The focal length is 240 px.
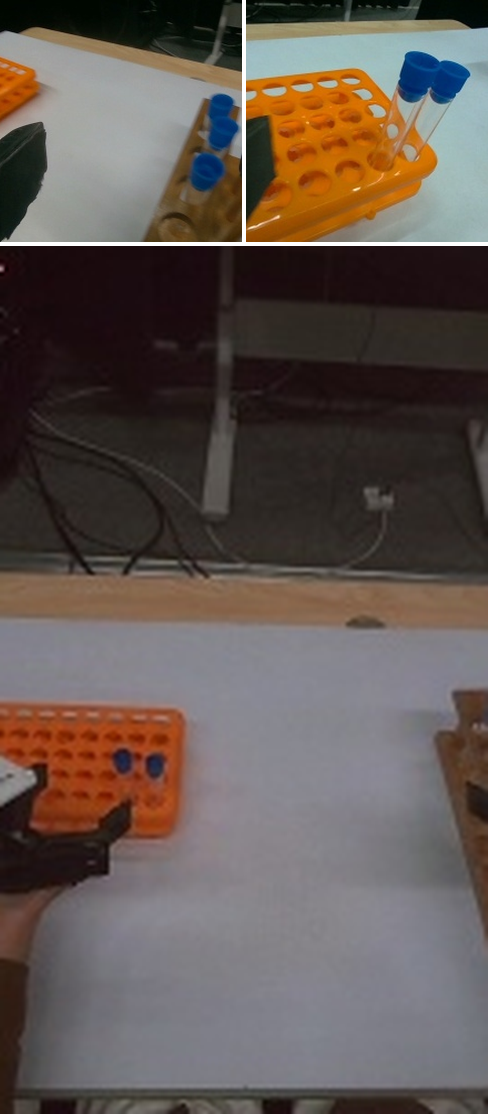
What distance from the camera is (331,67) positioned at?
0.32 m

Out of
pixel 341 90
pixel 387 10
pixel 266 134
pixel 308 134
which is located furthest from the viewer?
pixel 387 10

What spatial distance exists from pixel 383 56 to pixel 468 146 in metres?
0.19

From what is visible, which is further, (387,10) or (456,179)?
(387,10)

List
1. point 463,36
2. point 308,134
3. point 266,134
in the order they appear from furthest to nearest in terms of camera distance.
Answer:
point 463,36 → point 308,134 → point 266,134

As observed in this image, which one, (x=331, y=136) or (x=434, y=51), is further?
(x=434, y=51)

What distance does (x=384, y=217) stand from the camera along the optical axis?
7.09 inches

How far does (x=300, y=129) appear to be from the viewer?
16.7 cm

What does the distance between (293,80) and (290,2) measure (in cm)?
204.2

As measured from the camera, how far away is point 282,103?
0.18 m

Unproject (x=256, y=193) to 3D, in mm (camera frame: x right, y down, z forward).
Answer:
(-34, 23, 74)

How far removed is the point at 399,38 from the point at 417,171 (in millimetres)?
326

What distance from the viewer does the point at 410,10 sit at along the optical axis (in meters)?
2.50

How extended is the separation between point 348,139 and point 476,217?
0.410ft

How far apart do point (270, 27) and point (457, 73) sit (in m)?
0.38

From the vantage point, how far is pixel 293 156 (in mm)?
153

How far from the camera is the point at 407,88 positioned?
0.365 feet

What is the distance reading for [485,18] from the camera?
1.15 meters

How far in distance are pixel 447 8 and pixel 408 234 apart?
140.4cm

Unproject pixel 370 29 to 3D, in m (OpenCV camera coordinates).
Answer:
(0.008, -0.186, 0.485)

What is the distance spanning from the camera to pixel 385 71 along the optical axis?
1.104ft

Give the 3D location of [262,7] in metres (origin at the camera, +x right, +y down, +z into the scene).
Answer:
(-0.810, -0.879, 1.816)

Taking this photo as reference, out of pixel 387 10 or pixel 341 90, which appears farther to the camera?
pixel 387 10
